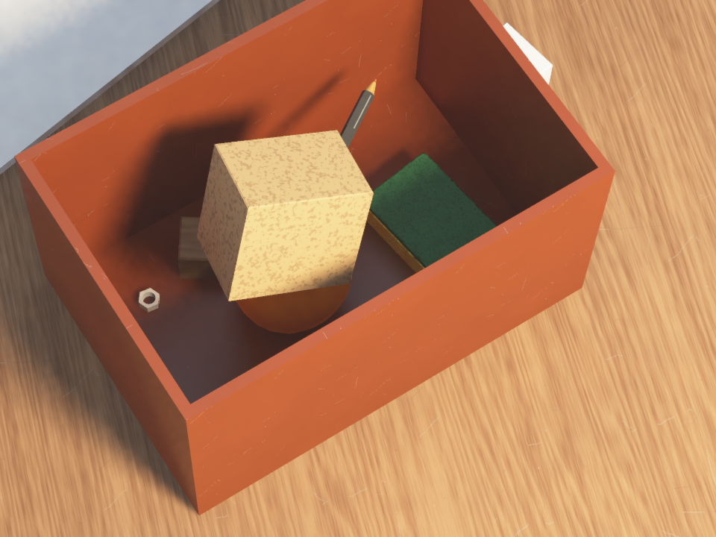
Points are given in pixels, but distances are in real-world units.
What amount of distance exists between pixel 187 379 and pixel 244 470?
89 millimetres

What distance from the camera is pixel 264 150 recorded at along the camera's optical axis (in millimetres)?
1305

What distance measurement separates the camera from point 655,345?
1441 millimetres

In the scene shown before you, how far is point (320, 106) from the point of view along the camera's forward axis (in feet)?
4.812

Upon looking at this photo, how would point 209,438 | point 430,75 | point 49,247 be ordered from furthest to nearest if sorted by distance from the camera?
point 430,75
point 49,247
point 209,438

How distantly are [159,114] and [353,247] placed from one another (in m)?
0.147

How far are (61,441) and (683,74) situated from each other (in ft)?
1.658

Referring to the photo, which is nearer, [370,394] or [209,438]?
[209,438]

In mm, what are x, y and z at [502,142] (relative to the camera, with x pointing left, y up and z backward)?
(-95, 83, -1429)

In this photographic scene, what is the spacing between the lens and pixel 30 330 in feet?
4.708

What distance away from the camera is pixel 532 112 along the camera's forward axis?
1353mm

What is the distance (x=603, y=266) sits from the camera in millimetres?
1464

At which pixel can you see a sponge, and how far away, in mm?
[425, 214], 1444 mm

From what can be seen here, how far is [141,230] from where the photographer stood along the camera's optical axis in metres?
1.464

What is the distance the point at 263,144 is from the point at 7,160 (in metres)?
0.249

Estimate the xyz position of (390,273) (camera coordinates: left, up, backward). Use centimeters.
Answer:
(-2.2, -0.3, -145.5)

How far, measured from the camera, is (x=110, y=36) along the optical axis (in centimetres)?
152.2
